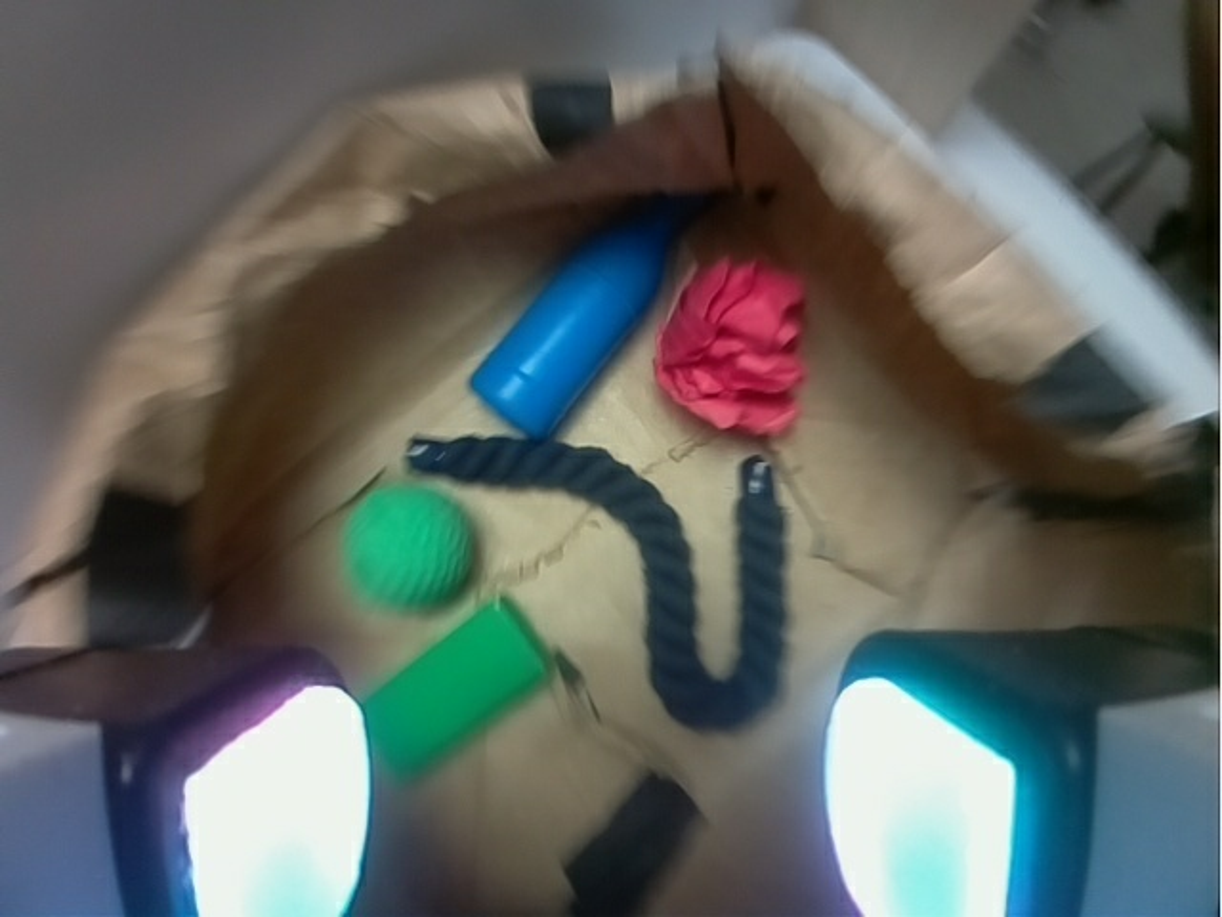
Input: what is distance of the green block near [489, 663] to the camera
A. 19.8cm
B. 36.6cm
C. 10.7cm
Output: A.
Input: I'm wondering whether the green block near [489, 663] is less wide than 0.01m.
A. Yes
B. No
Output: B.
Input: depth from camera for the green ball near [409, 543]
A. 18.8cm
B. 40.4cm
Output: A.
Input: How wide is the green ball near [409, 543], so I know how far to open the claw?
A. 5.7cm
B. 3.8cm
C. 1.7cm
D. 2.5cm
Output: B.
